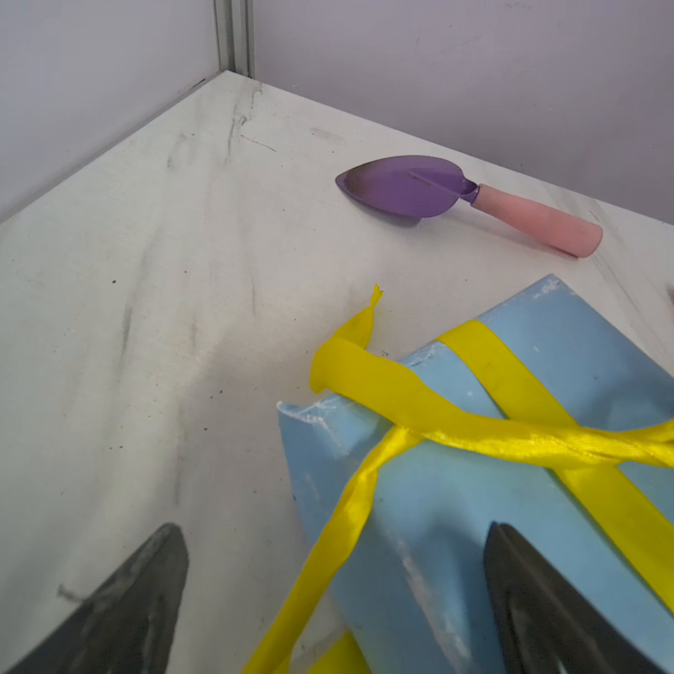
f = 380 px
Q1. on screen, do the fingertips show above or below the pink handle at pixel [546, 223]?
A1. The fingertips appear below the pink handle at pixel [546, 223] in the photo.

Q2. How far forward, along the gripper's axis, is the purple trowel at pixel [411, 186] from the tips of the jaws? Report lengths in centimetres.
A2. The approach depth from the fingertips to the purple trowel at pixel [411, 186] is about 24.8 cm.

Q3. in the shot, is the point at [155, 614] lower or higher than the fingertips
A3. In the shot, the point at [155, 614] appears lower than the fingertips.

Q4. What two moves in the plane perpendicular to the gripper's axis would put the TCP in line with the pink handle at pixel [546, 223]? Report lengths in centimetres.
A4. The in-plane displacement from the gripper axis to the pink handle at pixel [546, 223] amounts to 15.9 cm right and 2.6 cm up.

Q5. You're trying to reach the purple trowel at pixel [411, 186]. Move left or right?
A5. The purple trowel at pixel [411, 186] lies to the gripper's right.

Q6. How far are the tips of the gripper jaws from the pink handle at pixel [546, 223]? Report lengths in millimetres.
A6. The pink handle at pixel [546, 223] lies roughly 284 mm from the fingertips.

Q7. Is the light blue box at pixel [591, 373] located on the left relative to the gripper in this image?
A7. no

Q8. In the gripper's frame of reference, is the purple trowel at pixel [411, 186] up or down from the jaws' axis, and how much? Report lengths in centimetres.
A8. The TCP, moving up or down in the tool frame to center on the purple trowel at pixel [411, 186], needs to go 5.0 cm up.

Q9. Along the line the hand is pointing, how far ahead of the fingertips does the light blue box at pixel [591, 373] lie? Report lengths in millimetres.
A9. Along the gripper's pointing direction, the light blue box at pixel [591, 373] lies ahead of the fingertips by 52 mm.

